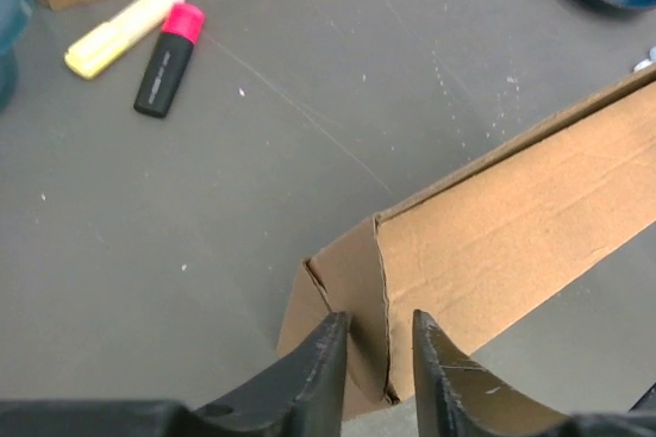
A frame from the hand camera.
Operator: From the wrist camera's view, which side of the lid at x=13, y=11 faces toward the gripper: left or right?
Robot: right
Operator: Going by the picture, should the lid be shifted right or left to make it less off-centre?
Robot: right
